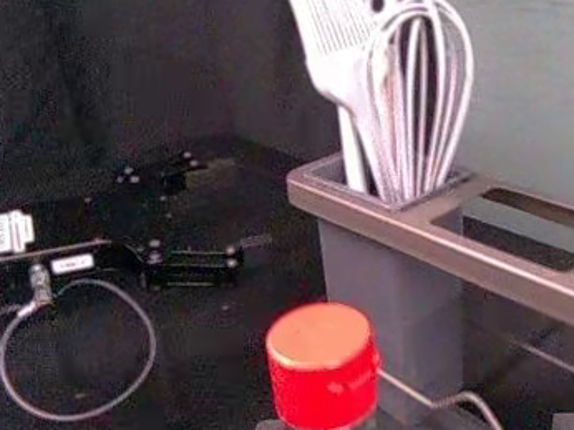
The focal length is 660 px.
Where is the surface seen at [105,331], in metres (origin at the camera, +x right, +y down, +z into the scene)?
(-0.133, 0.086, 0.508)

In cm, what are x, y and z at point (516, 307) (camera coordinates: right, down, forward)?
(16.7, 6.8, 46.0)

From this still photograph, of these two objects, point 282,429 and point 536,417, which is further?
point 536,417

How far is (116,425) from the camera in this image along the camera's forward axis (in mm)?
416

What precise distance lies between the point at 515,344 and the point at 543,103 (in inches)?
19.57

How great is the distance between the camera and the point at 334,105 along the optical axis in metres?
0.96

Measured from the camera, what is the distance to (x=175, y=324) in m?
0.51

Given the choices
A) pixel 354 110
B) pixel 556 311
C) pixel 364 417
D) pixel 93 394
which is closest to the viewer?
pixel 364 417

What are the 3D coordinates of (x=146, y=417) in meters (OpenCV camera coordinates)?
(-0.085, 0.125, 0.420)

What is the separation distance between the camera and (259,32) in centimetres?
87.4

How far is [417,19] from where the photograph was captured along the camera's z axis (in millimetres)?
253

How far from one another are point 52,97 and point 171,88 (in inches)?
5.67

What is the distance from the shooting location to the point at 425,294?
0.962 ft

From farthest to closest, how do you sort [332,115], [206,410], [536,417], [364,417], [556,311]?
[332,115] > [206,410] > [536,417] > [556,311] > [364,417]

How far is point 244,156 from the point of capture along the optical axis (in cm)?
82.2

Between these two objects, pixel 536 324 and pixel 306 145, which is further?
pixel 306 145

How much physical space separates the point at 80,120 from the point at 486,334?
566 mm

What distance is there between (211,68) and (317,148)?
20.7cm

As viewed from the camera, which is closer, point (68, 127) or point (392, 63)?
point (392, 63)

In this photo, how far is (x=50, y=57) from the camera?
0.76 m

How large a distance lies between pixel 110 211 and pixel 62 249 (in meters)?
0.04

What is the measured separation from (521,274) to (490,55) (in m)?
0.72

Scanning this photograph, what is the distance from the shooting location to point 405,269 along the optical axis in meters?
0.28
